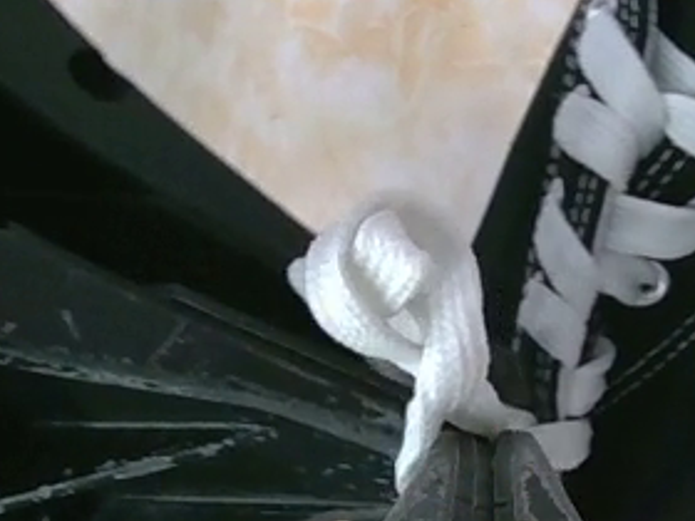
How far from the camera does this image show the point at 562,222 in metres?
0.176

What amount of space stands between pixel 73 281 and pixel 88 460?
35 millimetres

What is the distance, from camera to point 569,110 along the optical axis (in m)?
0.180

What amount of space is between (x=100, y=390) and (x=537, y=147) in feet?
0.306

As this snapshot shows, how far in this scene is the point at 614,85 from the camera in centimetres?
17.3

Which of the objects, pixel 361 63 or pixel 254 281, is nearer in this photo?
pixel 254 281

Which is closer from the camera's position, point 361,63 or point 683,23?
point 683,23

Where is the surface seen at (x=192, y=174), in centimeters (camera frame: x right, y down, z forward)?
(-2.1, -1.2, 15.9)

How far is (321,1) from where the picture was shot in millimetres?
316

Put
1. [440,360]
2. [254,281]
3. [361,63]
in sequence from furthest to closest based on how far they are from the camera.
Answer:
[361,63]
[254,281]
[440,360]

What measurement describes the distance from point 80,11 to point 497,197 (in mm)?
265

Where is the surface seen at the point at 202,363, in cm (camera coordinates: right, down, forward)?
(-1.9, 1.4, 14.8)

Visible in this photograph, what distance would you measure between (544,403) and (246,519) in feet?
0.167

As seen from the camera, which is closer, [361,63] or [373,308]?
[373,308]

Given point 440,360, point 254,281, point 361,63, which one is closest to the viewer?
point 440,360

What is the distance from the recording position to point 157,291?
0.529 feet

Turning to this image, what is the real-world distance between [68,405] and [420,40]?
0.152m

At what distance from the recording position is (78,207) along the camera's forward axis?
16.0cm

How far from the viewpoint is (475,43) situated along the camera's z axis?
0.265 metres

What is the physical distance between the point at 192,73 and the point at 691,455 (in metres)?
0.237

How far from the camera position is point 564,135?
7.10 inches

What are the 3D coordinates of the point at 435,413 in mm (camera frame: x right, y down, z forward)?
(11, 19, 136)

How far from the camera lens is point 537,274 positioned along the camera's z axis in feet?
0.602
